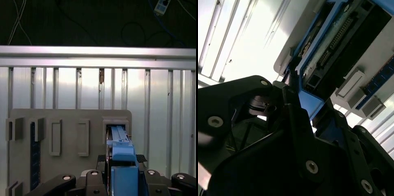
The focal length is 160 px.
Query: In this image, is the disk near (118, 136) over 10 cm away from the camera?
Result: yes
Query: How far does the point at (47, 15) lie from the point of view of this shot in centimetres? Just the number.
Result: 115.3
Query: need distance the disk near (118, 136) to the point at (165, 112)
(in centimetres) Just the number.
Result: 14.1
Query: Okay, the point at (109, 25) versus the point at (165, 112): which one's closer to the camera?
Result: point at (165, 112)
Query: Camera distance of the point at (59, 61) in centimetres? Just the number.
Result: 29.0
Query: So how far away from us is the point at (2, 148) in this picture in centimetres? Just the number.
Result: 29.5
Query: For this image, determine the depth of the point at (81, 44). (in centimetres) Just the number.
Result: 113.7
